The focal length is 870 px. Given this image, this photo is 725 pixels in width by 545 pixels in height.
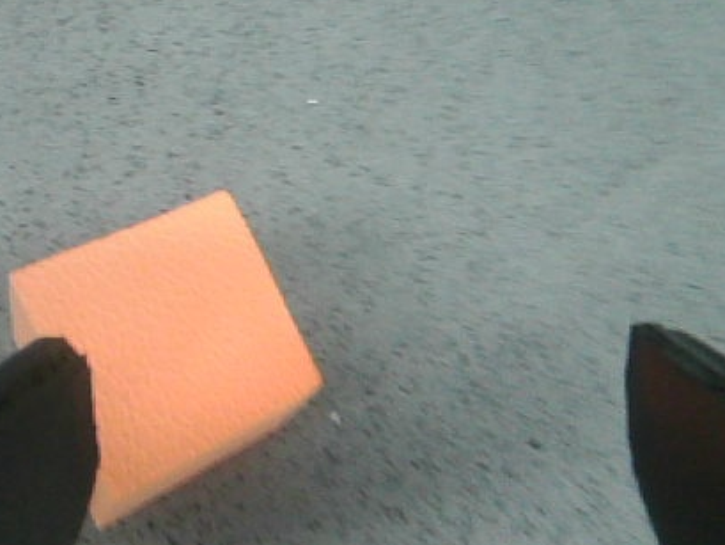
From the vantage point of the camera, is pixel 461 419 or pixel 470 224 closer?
pixel 461 419

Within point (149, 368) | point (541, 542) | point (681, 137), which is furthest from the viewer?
point (681, 137)

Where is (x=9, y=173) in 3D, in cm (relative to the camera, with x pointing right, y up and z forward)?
(-11.3, 3.2, 27.8)

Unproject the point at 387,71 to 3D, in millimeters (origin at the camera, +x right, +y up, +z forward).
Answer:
(10, 79, 337)

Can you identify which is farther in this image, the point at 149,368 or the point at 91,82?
the point at 91,82

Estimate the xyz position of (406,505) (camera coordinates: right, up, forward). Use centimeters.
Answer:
(1.4, -7.2, 28.1)

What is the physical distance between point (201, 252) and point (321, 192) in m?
0.092

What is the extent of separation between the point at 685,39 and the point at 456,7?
114mm

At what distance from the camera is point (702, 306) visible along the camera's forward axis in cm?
34.3

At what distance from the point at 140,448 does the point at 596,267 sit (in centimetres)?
19.6

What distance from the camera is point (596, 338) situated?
0.323 m

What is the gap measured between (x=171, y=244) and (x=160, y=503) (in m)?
0.083

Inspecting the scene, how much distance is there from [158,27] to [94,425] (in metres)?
0.232

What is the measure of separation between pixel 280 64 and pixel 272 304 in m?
0.130

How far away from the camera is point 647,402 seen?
0.359ft

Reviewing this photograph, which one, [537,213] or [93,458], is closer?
[93,458]

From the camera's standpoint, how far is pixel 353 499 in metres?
0.277

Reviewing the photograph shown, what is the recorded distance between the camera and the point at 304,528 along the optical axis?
0.885 ft

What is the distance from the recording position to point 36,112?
287mm

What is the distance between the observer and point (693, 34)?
397mm

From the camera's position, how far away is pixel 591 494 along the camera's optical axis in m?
0.301

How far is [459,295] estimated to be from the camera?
1.025ft

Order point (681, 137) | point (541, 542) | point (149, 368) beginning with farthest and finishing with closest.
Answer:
1. point (681, 137)
2. point (541, 542)
3. point (149, 368)
